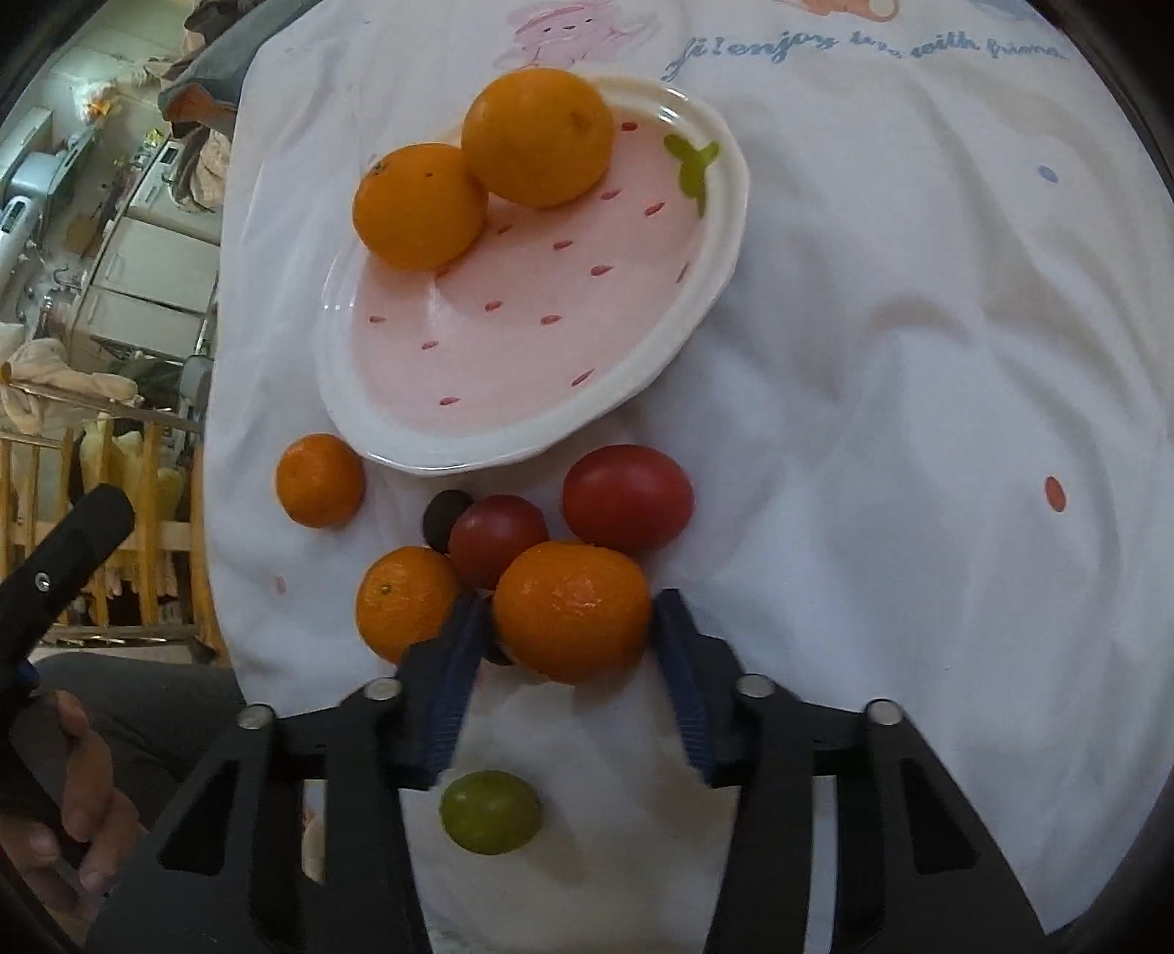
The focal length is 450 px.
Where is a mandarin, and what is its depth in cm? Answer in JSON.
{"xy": [573, 610], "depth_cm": 10.5}
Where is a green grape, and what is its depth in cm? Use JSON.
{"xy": [490, 812], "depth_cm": 11.3}
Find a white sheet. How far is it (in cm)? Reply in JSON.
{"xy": [918, 412], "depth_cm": 9.6}
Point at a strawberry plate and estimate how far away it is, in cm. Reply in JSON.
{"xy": [705, 294], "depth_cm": 11.1}
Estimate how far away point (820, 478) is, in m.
0.110
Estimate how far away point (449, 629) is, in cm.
10.2
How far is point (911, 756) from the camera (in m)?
0.052
